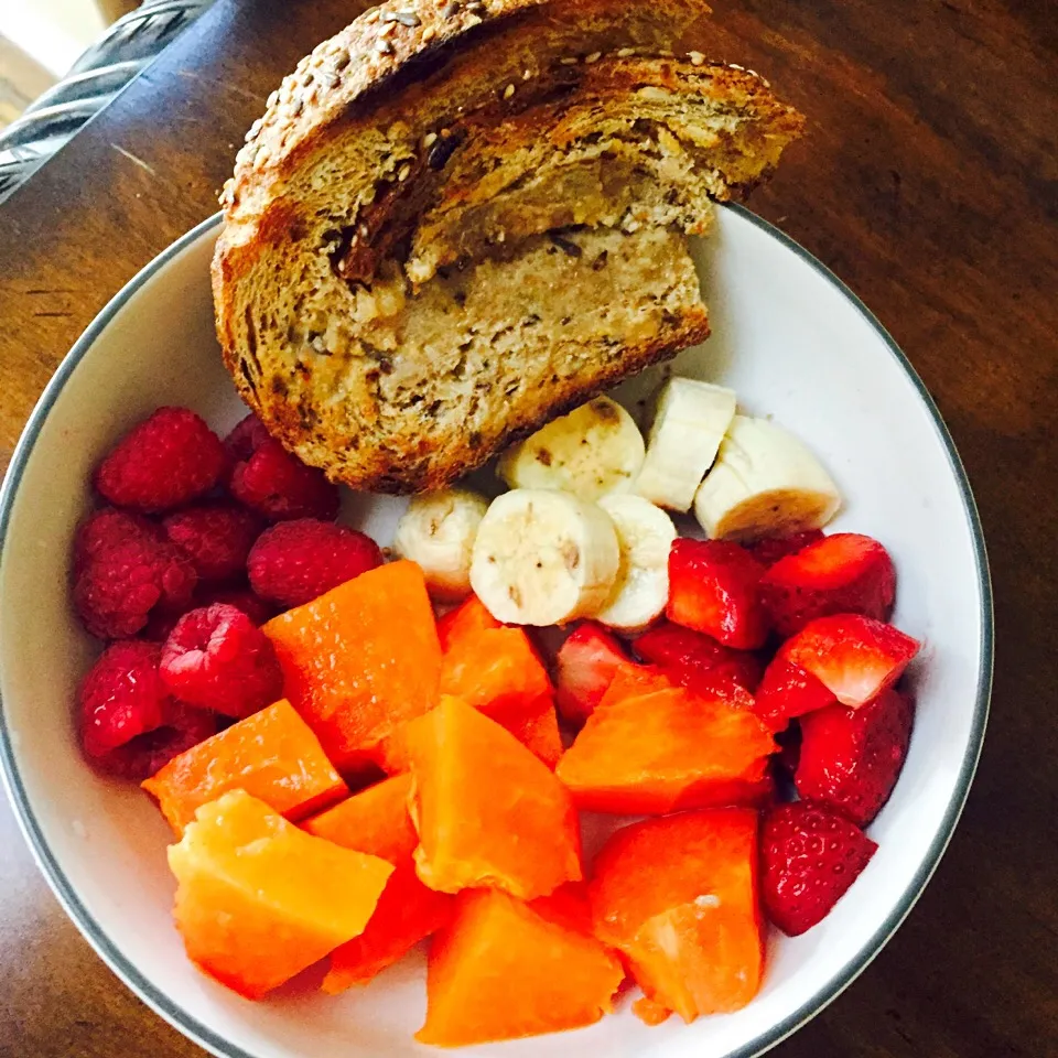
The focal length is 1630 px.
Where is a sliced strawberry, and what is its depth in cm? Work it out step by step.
Location: (852, 655)
Endpoints: (783, 647), (908, 661)
Apparent size = sqrt((908 - 783)^2 + (661 - 647)^2) = 126 px
Real size ≈ 2.5 cm
Distance from the camera = focal length * real size / apparent size = 1630 * 2.5 / 126 = 32.3 cm
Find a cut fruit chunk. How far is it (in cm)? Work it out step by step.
Location: (266, 894)
Endpoints: (173, 872), (369, 914)
Apparent size = sqrt((369 - 173)^2 + (914 - 872)^2) = 200 px
Real size ≈ 3.7 cm
Distance from the camera = focal length * real size / apparent size = 1630 * 3.7 / 200 = 30.2 cm
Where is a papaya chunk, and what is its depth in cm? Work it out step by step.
Location: (402, 887)
Endpoints: (378, 784), (382, 969)
Apparent size = sqrt((382 - 378)^2 + (969 - 784)^2) = 185 px
Real size ≈ 3.6 cm
Distance from the camera = focal length * real size / apparent size = 1630 * 3.6 / 185 = 31.7 cm
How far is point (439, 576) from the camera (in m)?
0.354
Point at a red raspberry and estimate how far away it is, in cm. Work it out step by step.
Location: (135, 713)
Endpoints: (101, 654), (163, 764)
Apparent size = sqrt((163 - 101)^2 + (764 - 654)^2) = 126 px
Real size ≈ 2.5 cm
Distance from the camera = focal length * real size / apparent size = 1630 * 2.5 / 126 = 32.3 cm
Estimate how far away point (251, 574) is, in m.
0.338
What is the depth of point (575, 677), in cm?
34.5
